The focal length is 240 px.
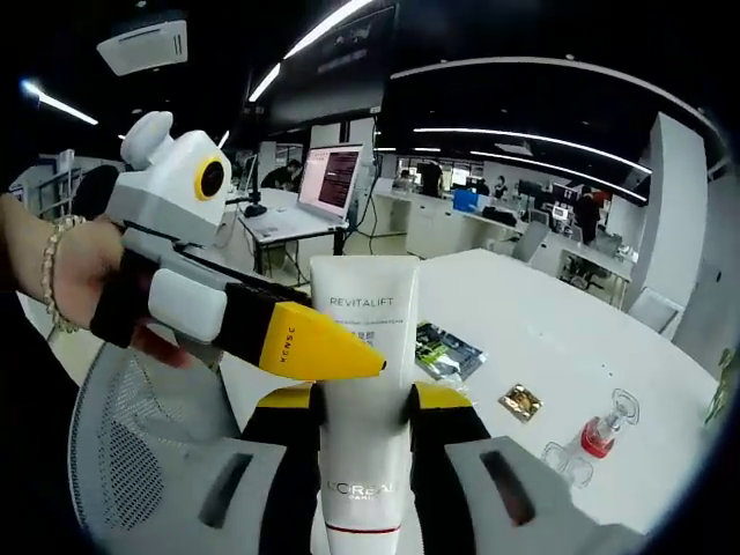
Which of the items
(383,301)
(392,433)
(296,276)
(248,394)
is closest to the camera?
(392,433)

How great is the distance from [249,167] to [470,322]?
1393 mm

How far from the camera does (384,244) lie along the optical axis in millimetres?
3550

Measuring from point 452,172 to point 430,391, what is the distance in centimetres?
608.5

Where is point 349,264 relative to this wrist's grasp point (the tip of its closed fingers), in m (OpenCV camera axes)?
(-0.020, -0.063, 0.006)

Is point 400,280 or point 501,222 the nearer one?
point 400,280

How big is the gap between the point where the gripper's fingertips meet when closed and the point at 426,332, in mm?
361

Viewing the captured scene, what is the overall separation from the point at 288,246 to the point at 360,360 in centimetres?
220.9

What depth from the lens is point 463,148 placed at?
16.618ft

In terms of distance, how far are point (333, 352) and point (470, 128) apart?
18.633 ft

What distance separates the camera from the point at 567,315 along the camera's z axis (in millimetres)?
558

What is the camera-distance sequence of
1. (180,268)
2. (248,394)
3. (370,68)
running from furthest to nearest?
(370,68) > (248,394) > (180,268)

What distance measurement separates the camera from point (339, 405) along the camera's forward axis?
102mm

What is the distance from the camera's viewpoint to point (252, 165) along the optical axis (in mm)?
1177

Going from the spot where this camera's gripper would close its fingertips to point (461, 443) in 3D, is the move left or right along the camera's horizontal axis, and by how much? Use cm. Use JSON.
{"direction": "right", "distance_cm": 1.7}

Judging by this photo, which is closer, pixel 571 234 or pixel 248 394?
pixel 248 394

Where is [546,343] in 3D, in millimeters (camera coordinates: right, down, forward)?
(410, 150, 433)

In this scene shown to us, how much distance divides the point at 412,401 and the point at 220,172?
16.7 cm

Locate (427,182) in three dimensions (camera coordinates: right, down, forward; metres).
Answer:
(1.203, -1.910, 4.484)

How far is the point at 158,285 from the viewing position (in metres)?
0.068

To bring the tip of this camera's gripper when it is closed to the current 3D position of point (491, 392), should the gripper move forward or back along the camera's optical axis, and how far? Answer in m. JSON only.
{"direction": "forward", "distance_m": 0.194}

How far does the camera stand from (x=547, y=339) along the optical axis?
1.475ft

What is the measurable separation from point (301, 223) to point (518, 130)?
5.052 metres

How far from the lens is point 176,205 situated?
3.76 inches

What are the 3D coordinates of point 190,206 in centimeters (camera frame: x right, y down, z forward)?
(-9.9, -4.1, 10.7)

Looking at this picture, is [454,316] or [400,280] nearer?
[400,280]

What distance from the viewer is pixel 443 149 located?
5.158 metres
